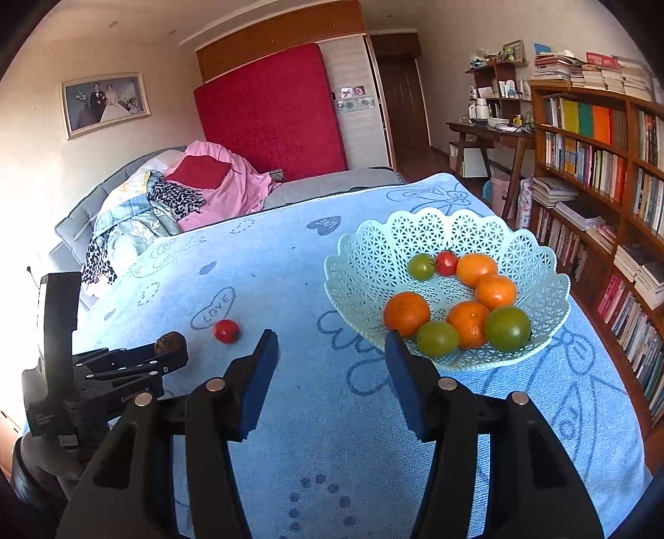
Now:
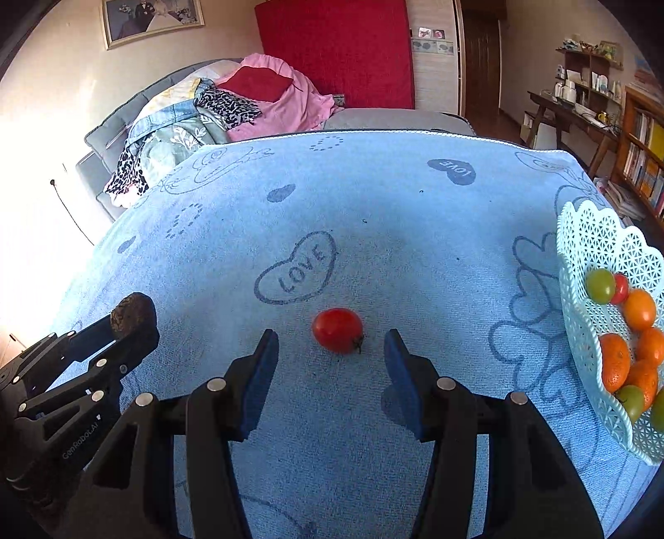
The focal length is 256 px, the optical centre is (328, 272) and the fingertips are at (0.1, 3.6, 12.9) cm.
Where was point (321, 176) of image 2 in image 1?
[232, 252]
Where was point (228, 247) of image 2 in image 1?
[176, 305]
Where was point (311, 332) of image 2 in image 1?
[217, 338]
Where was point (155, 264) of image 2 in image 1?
[131, 323]
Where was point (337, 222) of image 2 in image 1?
[237, 279]
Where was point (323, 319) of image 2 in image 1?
[222, 330]
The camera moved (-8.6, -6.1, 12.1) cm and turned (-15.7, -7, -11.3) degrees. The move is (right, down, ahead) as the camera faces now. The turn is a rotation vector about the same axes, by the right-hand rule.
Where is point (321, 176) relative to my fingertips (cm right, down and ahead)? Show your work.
Match in image 1: (232, 252)
Lens distortion: too large to triangulate
Estimated depth ≈ 29.7 cm
Right of the camera ≈ -0.9 cm
Down from the camera ≈ -11.6 cm
Offset = (right, down, depth) − fingertips = (-0.9, -11.6, 29.7) − (0.1, 3.6, 12.9) = (-1.0, -15.2, 16.8) cm
Would closing now pinch that exact spot? no
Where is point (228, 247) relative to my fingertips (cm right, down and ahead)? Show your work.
Match in image 1: (176, 305)
Lens distortion: too large to triangulate
Estimated depth ≈ 23.5 cm
Right of the camera ≈ -9.7 cm
Down from the camera ≈ -2.4 cm
Offset = (right, down, depth) − fingertips = (-9.7, -2.4, 23.5) − (0.1, 3.6, 12.9) = (-9.8, -6.0, 10.6) cm
Would closing now pinch that exact spot? no
